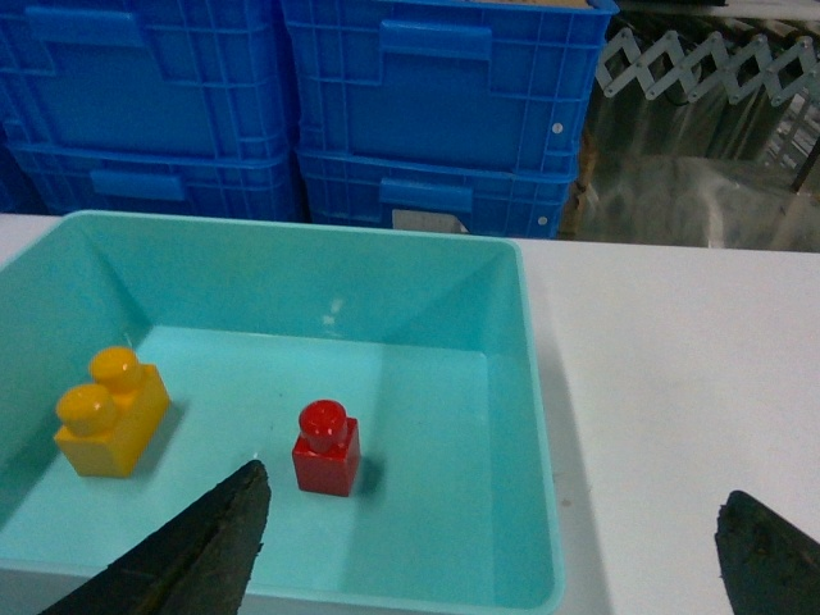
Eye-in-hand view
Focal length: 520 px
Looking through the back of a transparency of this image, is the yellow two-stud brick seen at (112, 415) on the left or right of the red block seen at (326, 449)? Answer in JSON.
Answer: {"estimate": "right"}
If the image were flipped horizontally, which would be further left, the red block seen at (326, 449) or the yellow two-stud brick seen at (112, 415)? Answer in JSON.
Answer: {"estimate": "the red block"}
